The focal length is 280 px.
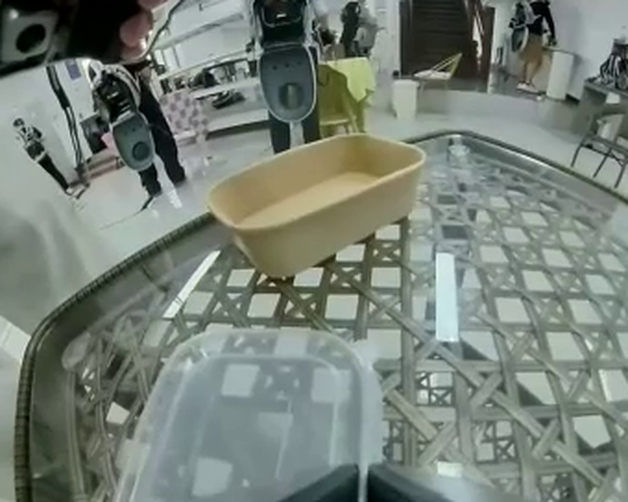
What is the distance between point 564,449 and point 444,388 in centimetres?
7.2

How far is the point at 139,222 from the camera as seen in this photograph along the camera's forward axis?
2.20m

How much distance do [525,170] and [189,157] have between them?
11.465 feet

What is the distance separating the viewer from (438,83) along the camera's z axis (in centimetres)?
284.6

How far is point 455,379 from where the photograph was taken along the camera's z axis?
0.12m

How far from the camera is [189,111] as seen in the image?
2829 millimetres

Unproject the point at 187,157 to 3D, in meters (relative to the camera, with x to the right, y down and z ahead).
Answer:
(-1.452, -1.106, 3.241)

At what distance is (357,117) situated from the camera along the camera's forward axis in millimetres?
2149

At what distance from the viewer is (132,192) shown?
2.76 meters

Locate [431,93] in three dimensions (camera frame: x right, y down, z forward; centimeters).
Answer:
(124.2, -186.4, 296.9)

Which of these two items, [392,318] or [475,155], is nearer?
[392,318]

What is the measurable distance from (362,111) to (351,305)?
2253 millimetres

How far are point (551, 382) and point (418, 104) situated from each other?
3593mm

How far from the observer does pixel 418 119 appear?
2.92 m

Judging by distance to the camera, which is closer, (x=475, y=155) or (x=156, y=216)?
(x=475, y=155)

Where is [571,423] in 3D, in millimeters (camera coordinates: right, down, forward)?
(131, 81, 86)

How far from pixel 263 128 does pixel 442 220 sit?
3.67 meters

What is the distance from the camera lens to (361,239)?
237 mm

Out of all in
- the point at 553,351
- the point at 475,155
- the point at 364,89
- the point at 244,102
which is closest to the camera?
the point at 553,351

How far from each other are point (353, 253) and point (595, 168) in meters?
2.99

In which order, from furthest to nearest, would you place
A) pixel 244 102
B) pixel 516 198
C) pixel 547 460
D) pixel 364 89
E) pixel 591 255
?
pixel 244 102, pixel 364 89, pixel 516 198, pixel 591 255, pixel 547 460

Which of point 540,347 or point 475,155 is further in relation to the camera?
point 475,155

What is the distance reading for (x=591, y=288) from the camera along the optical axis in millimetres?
148
